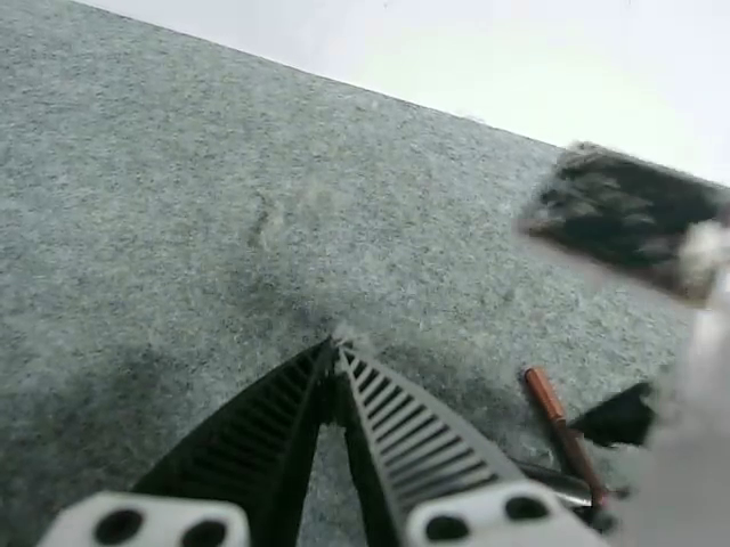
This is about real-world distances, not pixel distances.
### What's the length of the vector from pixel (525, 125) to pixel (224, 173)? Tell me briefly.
roughly 258 millimetres

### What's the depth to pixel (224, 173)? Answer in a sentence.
That's 313 millimetres.

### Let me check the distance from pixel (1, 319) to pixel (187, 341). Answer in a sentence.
It comes to 75 millimetres.

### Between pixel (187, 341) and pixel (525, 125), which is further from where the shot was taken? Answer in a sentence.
Pixel (525, 125) is deeper.

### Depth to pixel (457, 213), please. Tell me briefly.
337 millimetres, roughly.

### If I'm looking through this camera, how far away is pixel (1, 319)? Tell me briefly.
Approximately 215 millimetres.

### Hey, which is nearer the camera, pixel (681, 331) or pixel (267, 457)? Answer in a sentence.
It looks like pixel (267, 457) is nearer.

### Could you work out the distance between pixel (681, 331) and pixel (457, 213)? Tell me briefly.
About 148 millimetres.

